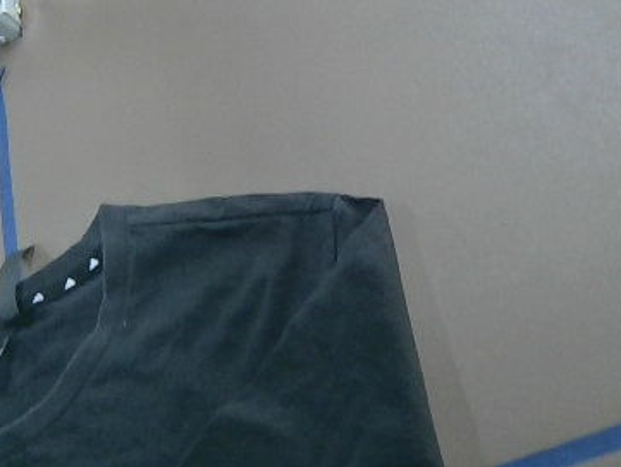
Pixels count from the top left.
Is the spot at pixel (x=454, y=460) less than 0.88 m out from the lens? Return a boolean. True
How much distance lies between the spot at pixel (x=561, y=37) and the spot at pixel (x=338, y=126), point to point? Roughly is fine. 0.13 m
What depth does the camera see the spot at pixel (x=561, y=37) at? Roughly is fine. 0.41 m
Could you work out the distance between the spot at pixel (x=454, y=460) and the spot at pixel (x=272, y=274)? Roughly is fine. 0.13 m
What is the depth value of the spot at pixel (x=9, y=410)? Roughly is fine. 0.46 m
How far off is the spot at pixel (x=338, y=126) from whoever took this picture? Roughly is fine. 0.44 m
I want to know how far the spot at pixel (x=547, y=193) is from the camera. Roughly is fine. 0.39 m
